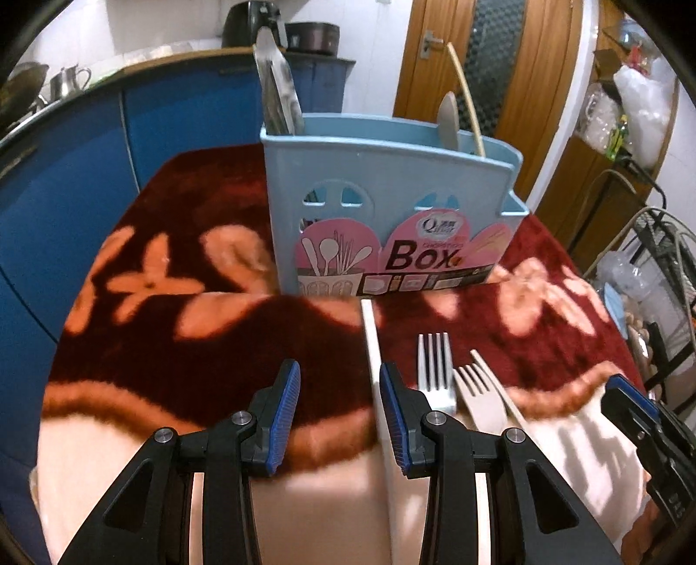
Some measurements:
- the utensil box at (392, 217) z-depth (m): 0.14
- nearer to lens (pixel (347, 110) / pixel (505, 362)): pixel (505, 362)
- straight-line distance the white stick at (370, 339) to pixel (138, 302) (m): 0.17
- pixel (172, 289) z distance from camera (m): 0.19
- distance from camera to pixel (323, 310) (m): 0.17
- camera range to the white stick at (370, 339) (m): 0.16
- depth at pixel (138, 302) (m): 0.16
